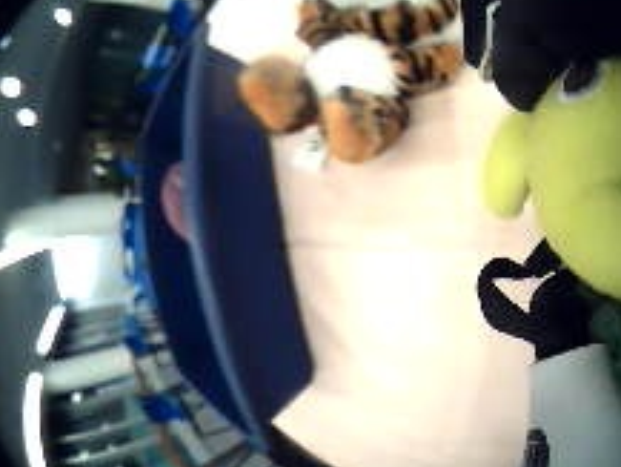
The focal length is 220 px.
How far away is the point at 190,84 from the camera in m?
0.134

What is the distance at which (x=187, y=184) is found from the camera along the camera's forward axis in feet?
0.437

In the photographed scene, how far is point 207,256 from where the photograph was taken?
0.442 ft

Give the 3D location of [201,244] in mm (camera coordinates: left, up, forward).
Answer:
(69, -8, 133)

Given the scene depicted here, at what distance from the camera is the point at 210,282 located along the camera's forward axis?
0.438 ft

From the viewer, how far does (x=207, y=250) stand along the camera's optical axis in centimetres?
13.5

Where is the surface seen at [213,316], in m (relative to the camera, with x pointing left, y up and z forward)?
(0.063, -0.055, 0.133)

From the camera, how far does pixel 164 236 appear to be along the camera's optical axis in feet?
1.005

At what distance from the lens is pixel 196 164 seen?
133 mm

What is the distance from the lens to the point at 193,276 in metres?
0.328

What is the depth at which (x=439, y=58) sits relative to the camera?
0.302ft
